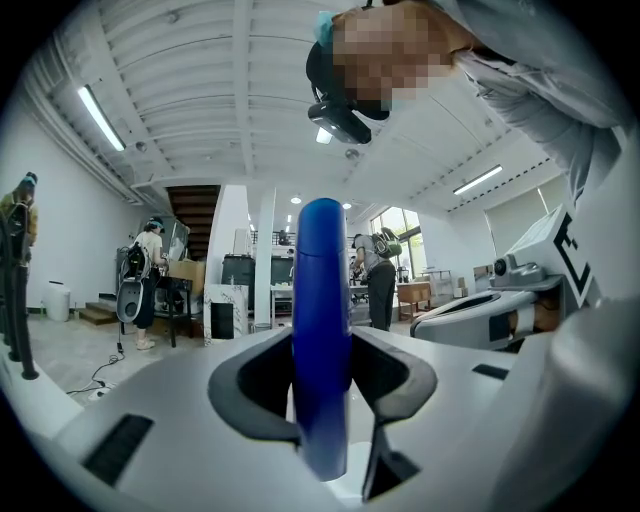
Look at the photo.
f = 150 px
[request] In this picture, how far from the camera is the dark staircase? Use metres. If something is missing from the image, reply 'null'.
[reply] 2.72
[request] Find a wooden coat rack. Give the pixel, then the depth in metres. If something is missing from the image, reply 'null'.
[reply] null
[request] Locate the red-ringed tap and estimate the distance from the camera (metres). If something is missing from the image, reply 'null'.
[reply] null
